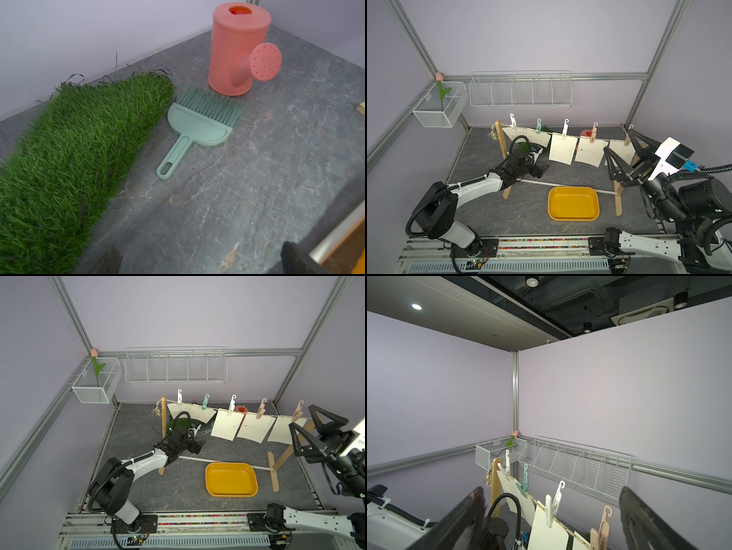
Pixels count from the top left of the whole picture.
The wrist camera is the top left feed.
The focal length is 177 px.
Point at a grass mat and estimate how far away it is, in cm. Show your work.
Location: (51, 175)
Edge pixels: (4, 161), (100, 217)
Size in pixels = sqrt((100 - 4)**2 + (217 - 161)**2) = 111 px
Physical size ~ 13.7 cm
Distance = focal length * physical size / size in pixels = 177 * 13.7 / 111 = 21.8 cm
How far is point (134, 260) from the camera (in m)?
0.209
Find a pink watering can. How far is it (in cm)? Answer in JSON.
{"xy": [240, 50], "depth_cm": 28.2}
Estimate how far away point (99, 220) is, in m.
0.232
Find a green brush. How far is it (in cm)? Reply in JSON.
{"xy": [199, 123], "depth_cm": 31.1}
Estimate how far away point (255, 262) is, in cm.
21.1
